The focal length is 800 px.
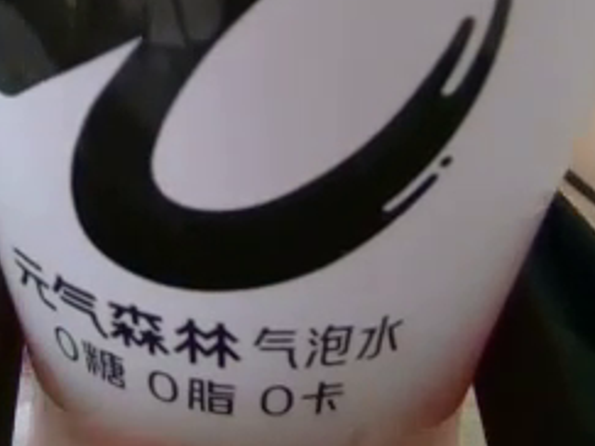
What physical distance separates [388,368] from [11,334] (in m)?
0.04

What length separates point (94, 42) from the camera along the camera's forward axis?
0.06m

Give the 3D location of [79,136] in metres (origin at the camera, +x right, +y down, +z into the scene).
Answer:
(-0.017, -0.007, 0.061)

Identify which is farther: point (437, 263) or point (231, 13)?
point (437, 263)

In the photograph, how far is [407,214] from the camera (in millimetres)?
69

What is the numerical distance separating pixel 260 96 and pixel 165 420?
0.138ft

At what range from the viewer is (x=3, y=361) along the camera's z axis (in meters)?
0.09

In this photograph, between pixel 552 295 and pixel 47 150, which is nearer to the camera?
pixel 47 150

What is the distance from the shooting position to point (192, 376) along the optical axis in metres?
0.08

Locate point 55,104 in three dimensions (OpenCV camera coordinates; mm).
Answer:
(-19, -9, 60)

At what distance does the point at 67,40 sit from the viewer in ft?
0.18

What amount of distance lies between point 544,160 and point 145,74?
0.04 meters

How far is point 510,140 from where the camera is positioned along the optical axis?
6.9 cm

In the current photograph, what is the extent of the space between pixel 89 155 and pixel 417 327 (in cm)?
3.7

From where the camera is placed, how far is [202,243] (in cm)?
6.7

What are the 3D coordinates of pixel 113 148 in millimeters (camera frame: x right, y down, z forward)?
(-14, -6, 61)

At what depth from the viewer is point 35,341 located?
8.8 cm

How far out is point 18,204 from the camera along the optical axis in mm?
71

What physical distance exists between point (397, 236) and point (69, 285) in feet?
0.10

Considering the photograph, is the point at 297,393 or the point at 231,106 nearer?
the point at 231,106

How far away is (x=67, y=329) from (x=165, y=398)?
1.2 centimetres
